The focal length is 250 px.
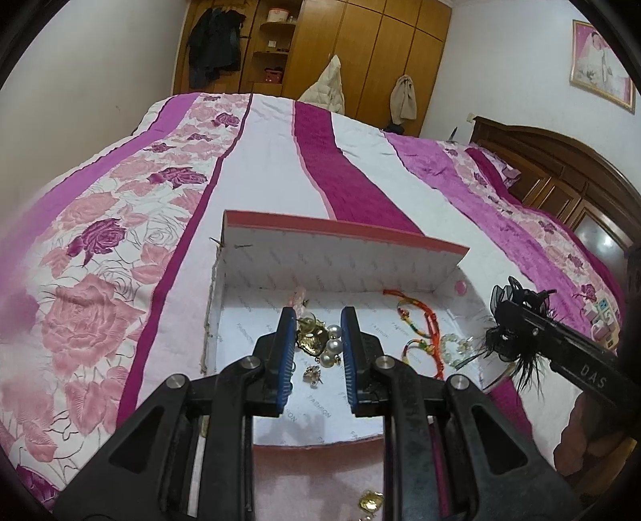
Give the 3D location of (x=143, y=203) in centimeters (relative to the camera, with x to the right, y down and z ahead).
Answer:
(-25.8, -7.8, 29.7)

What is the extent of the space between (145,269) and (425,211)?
56.2cm

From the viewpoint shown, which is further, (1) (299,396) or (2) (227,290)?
(2) (227,290)

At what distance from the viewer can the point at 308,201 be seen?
42.7cm

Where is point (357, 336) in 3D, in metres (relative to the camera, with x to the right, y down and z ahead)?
(0.017, 0.032, 0.093)

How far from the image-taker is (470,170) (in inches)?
45.08

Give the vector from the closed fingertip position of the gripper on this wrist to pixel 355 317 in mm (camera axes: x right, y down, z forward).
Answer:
(18, -7, -22)

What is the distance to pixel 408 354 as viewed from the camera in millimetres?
217

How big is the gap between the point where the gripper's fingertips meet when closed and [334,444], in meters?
0.074

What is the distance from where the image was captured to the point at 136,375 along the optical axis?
0.136 m

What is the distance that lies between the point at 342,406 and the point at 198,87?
3.132 m

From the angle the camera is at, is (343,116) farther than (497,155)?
No

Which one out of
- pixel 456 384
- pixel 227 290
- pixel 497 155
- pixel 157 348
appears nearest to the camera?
pixel 456 384

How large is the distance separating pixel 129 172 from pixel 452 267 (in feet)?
1.962

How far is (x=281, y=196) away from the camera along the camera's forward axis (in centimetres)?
42.4

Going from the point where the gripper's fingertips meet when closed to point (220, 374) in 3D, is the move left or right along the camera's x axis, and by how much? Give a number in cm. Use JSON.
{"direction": "left", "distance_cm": 3.1}

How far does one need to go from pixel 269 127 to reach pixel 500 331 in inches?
37.13

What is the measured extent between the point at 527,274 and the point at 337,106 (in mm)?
2273

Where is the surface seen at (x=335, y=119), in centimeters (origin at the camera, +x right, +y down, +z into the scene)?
(9.0, -63.0, 101.7)

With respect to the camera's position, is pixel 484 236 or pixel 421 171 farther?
pixel 421 171

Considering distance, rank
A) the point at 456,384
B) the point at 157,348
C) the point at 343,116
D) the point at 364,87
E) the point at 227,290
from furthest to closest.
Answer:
1. the point at 364,87
2. the point at 343,116
3. the point at 227,290
4. the point at 157,348
5. the point at 456,384

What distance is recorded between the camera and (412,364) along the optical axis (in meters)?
0.208

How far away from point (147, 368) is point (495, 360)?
33.0 centimetres

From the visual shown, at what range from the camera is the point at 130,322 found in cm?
17.0

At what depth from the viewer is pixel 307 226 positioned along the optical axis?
0.207 metres

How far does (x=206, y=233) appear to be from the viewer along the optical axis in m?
0.287

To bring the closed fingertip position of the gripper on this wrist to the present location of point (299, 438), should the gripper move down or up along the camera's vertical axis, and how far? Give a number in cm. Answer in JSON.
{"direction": "down", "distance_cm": 9.3}
